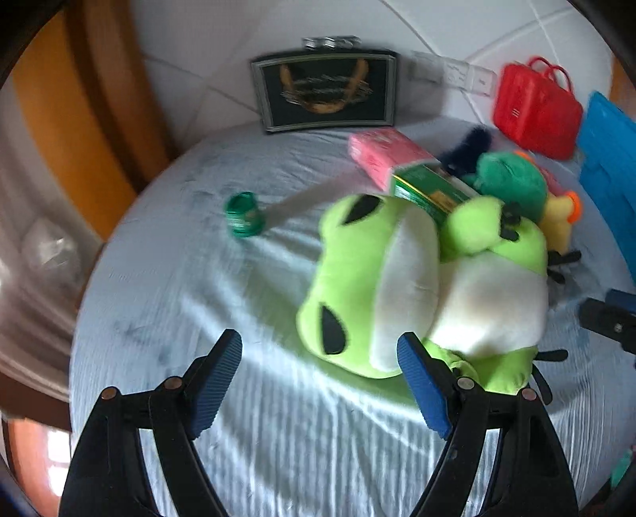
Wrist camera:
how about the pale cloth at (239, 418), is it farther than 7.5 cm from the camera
yes
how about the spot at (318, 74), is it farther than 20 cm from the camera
yes
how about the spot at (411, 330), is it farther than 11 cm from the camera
yes
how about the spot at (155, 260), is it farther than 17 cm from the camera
yes
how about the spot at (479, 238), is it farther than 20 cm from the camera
no
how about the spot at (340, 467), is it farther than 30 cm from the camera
no
